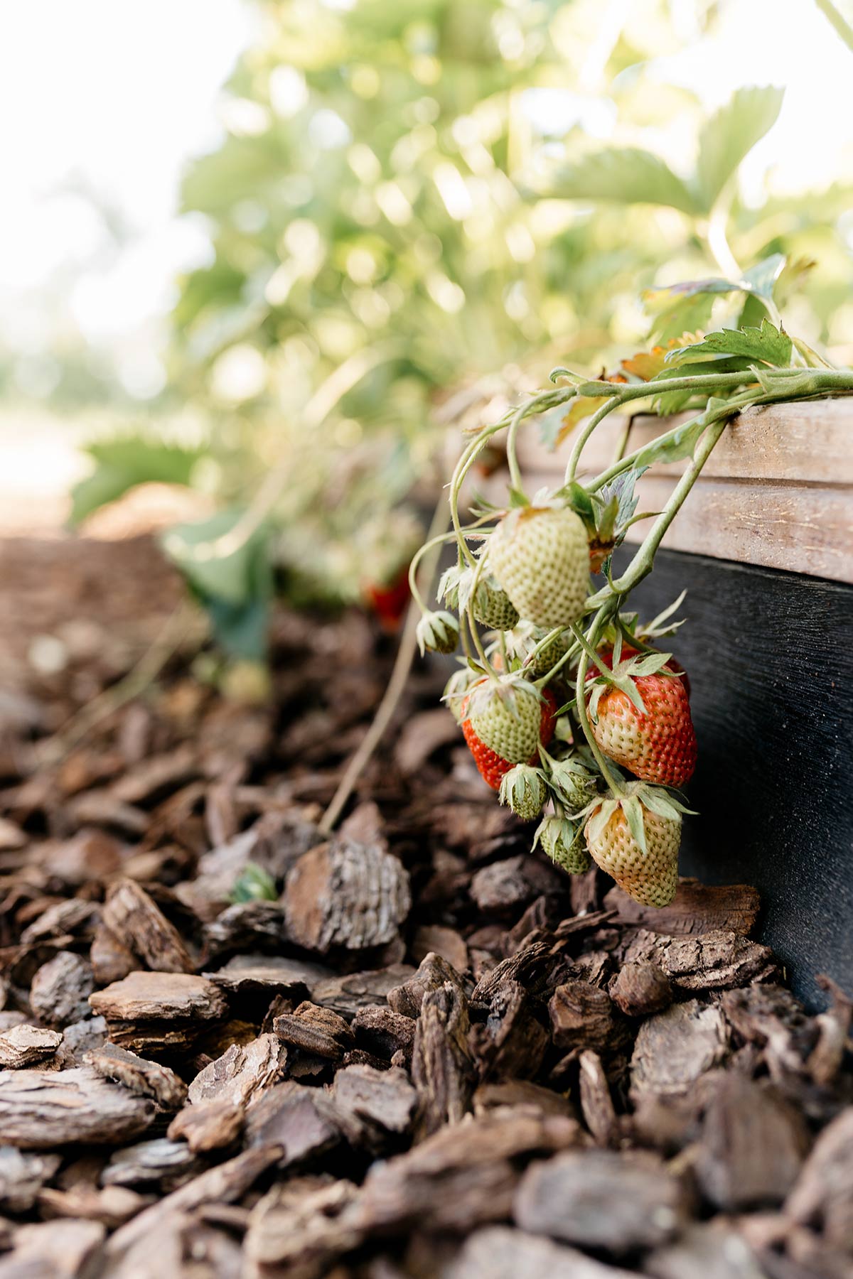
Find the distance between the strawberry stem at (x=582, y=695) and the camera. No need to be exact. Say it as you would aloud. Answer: thirty-four centimetres
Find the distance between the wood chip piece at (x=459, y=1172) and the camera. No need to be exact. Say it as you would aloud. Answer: twenty-nine centimetres
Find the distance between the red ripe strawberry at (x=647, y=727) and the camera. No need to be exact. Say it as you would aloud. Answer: thirty-four centimetres
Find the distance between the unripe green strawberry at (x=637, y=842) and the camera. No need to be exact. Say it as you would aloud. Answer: thirty-four centimetres
